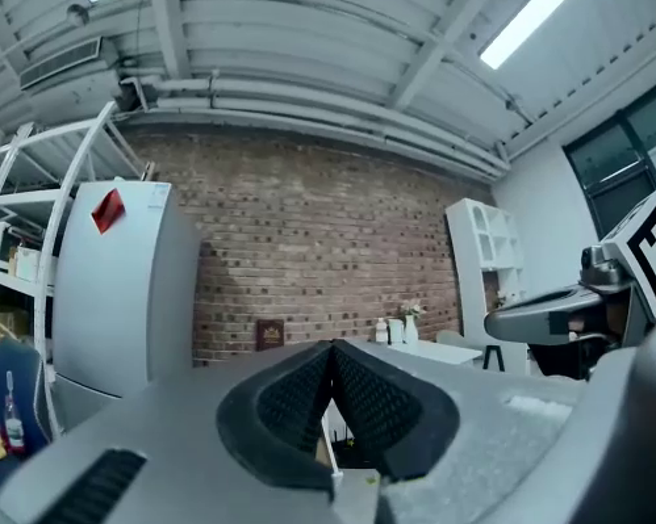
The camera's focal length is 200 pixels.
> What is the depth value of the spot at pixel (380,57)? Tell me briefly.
In this image, the depth of the spot at pixel (380,57) is roughly 111cm.
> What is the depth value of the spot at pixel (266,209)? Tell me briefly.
In this image, the depth of the spot at pixel (266,209) is roughly 136cm.
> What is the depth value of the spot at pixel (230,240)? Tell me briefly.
In this image, the depth of the spot at pixel (230,240) is roughly 126cm.
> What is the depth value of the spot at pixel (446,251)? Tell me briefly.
In this image, the depth of the spot at pixel (446,251) is roughly 176cm.
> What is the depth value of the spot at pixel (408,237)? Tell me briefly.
In this image, the depth of the spot at pixel (408,237) is roughly 166cm.
